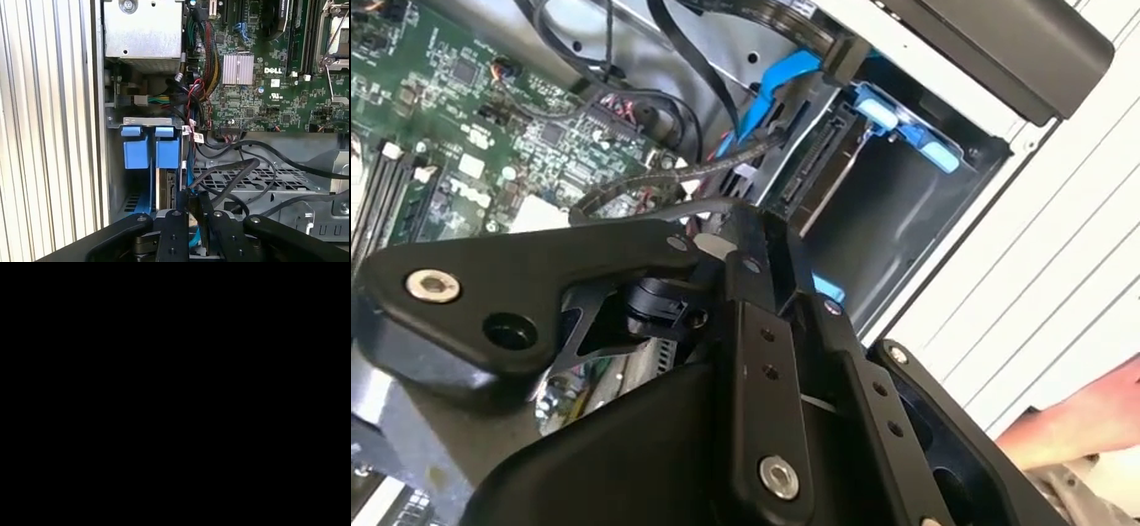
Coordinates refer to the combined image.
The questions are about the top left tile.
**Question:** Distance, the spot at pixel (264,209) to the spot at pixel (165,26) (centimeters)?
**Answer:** Straight line: 24 cm.

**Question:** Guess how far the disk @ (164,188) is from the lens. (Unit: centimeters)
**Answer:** 21 cm, roughly.

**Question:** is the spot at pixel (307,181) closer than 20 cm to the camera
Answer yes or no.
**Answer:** no

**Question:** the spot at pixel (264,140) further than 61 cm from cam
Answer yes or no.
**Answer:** no

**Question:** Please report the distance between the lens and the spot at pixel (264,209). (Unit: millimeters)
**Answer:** The camera is 271 mm from the spot at pixel (264,209).

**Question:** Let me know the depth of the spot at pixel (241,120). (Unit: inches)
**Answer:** I'd say 13 in.

